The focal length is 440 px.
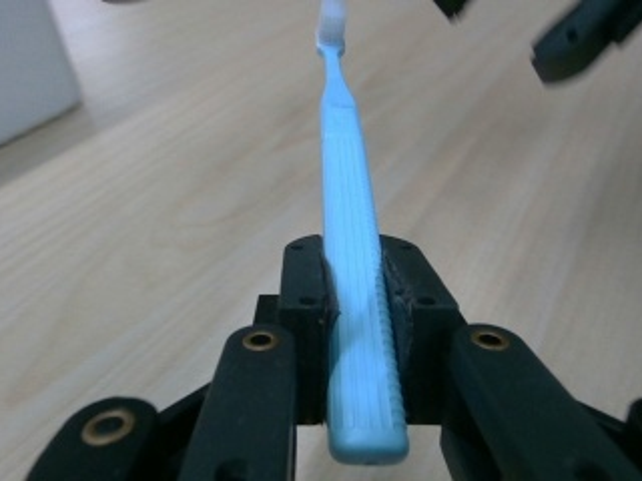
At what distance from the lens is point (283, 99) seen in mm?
271

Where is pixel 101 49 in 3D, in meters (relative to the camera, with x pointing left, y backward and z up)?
(0.160, -0.312, 0.140)

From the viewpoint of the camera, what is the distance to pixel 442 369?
76 mm

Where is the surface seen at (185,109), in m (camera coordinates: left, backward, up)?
(0.081, -0.259, 0.079)

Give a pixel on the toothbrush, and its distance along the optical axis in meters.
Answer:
(350,241), 0.097 meters

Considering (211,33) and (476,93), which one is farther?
(211,33)

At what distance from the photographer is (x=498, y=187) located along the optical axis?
22.0cm

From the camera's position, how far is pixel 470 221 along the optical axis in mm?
202

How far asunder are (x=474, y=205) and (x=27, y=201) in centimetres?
21.2

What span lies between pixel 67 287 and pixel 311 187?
0.115m

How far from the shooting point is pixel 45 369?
14.4 cm

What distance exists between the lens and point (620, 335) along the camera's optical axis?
163 mm

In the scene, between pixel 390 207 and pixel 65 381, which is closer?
pixel 65 381

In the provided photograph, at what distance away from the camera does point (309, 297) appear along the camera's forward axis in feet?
0.254

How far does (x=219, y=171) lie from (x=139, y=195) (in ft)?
0.132

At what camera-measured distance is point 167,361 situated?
148mm

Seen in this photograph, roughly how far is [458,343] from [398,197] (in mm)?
148
